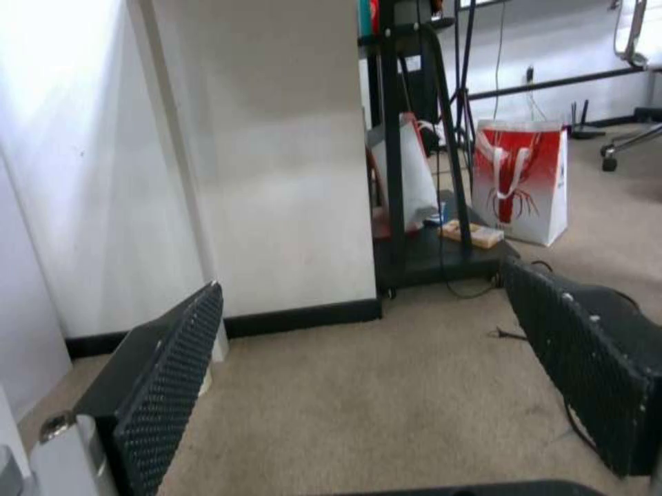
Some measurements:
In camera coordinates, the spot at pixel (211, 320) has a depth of 0.111 meters.
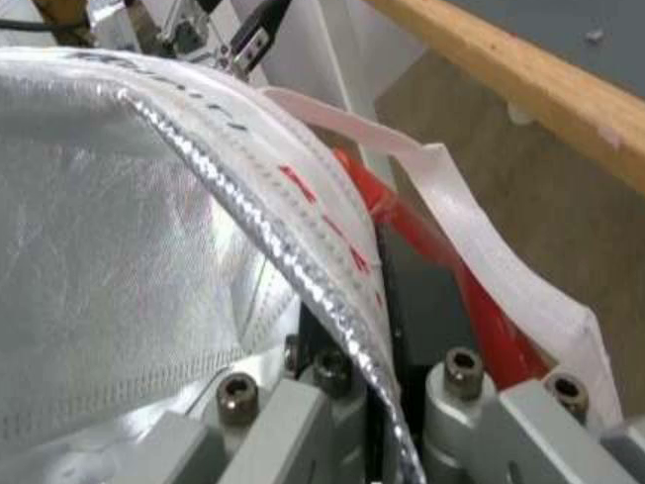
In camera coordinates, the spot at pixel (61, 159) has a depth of 0.173 meters.
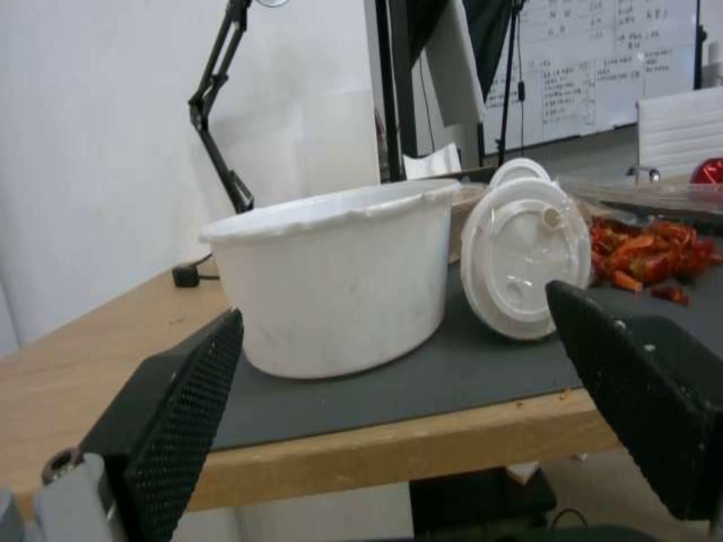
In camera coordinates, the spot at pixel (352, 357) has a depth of 0.259 meters.
